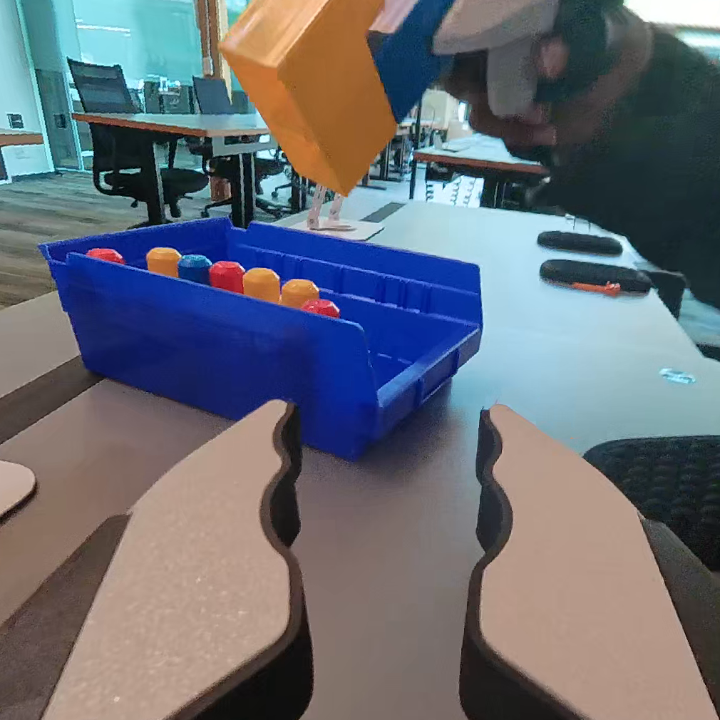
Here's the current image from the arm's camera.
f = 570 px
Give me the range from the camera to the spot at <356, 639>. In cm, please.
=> 24.8cm
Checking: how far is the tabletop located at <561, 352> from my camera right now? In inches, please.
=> 24.5in
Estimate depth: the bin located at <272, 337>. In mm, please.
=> 379mm
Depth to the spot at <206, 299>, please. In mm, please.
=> 394mm
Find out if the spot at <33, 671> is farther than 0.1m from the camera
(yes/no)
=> No
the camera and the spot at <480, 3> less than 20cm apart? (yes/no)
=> No
